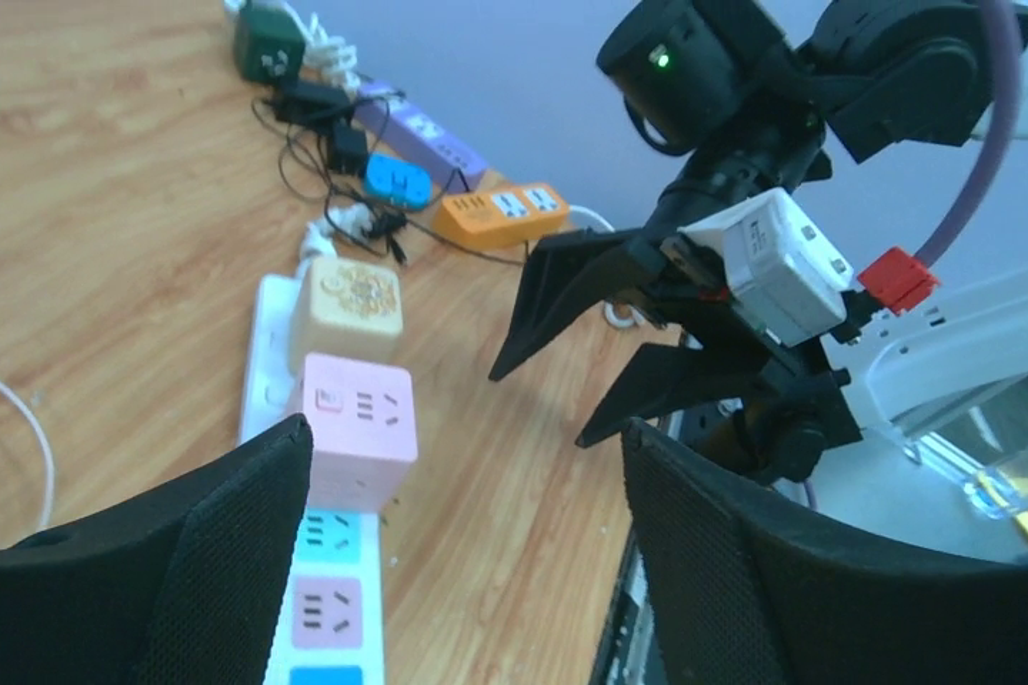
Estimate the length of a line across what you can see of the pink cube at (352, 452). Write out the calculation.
True span: about 8.1 cm
Opposite edges: (352, 360), (352, 510)
Span in the image = 510 - 360 = 150 px
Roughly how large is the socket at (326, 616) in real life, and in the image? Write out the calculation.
True span: about 3.3 cm
Opposite edges: (326, 577), (326, 648)
Span in the image = 648 - 577 = 71 px
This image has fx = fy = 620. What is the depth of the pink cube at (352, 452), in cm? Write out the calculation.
Distance from the camera = focal length * true span / span in the image = 620 * 8.1 / 150 = 33.5 cm
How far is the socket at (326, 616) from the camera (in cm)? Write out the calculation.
Distance from the camera = focal length * true span / span in the image = 620 * 3.3 / 71 = 28.8 cm
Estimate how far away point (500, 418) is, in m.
0.474
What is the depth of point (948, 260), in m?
0.626
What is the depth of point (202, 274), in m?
0.441
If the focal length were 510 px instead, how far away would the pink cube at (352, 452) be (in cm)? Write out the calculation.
Distance from the camera = focal length * true span / span in the image = 510 * 8.1 / 150 = 27.5 cm
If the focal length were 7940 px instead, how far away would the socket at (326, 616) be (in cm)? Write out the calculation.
Distance from the camera = focal length * true span / span in the image = 7940 * 3.3 / 71 = 369.0 cm
